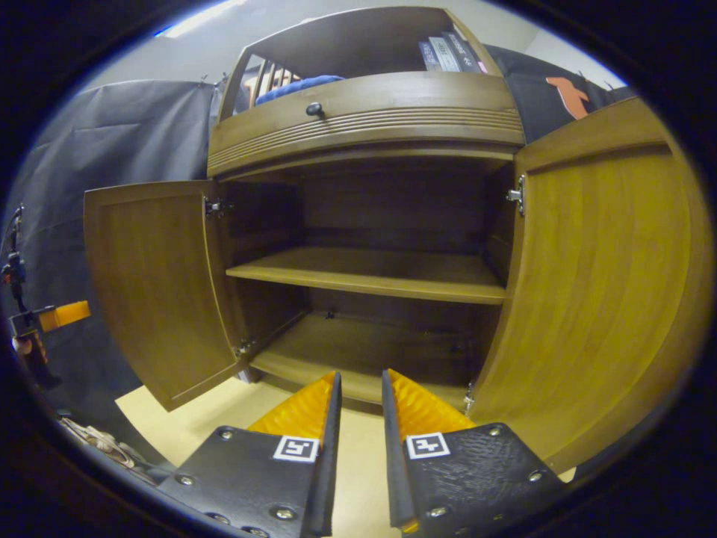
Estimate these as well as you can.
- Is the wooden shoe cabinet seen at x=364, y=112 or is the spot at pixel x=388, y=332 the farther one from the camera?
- My answer is the spot at pixel x=388, y=332.
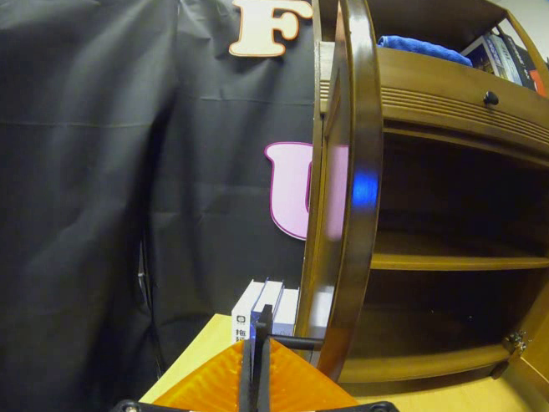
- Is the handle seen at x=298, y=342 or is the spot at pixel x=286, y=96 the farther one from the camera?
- My answer is the spot at pixel x=286, y=96.
